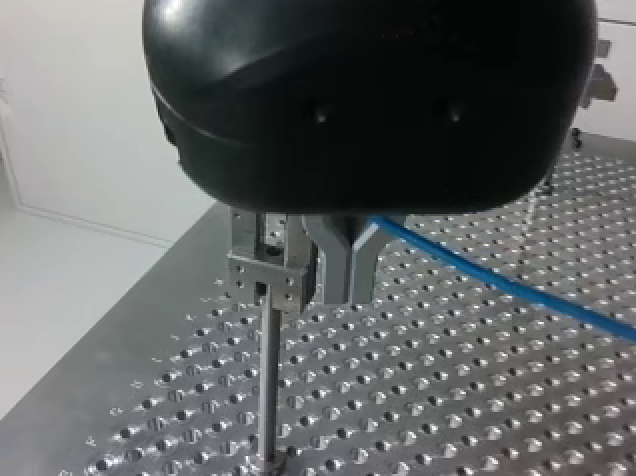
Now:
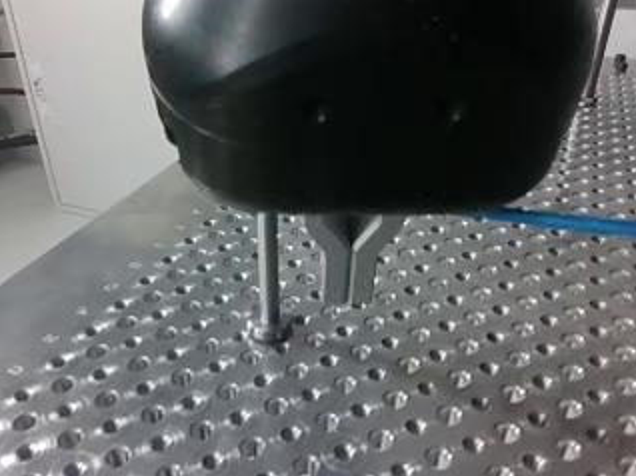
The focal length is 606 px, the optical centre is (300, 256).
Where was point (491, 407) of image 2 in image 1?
out of view
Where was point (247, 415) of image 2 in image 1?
out of view
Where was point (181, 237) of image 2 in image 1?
[178, 351]
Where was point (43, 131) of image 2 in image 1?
[3, 131]
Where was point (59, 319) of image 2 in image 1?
[73, 453]
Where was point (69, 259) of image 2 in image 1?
[75, 379]
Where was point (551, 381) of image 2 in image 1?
out of view
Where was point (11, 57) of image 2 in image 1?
out of view
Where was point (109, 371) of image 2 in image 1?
out of view
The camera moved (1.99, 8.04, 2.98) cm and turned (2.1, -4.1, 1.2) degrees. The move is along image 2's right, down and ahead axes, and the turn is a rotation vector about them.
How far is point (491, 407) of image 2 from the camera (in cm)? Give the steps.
Same point in image 1: out of view, so can't triangulate
Depth ≈ 22.8 cm
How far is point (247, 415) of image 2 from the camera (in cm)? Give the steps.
Same point in image 1: out of view, so can't triangulate
Depth ≈ 22.4 cm
